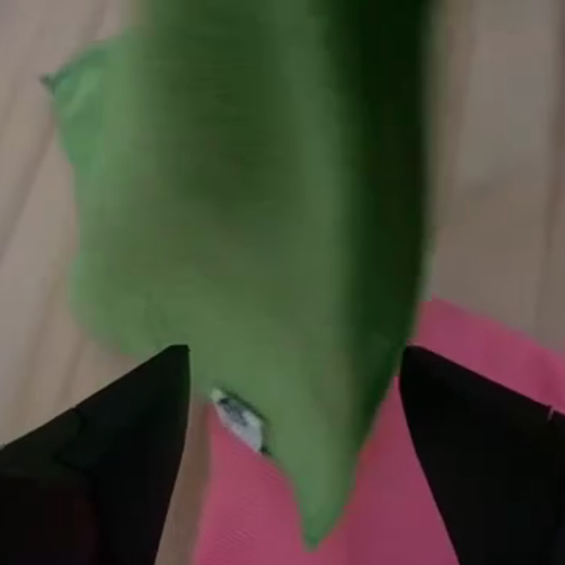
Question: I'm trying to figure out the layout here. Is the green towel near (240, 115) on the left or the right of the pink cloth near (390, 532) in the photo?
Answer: left

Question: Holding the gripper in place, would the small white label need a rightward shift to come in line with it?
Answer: yes

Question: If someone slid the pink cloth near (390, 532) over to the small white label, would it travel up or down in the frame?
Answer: up

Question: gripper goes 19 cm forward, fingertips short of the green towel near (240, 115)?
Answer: no

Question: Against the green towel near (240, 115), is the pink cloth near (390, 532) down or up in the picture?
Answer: down

